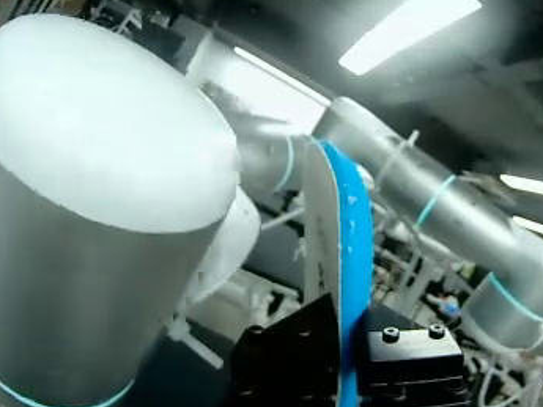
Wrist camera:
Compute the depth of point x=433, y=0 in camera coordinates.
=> 156 centimeters
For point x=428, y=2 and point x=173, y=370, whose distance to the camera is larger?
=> Point x=428, y=2
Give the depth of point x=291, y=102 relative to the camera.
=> 505 centimeters
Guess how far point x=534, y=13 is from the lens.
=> 160 centimeters
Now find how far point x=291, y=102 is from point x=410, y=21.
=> 325 centimeters
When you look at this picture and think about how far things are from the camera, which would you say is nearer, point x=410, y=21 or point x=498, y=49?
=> Point x=410, y=21
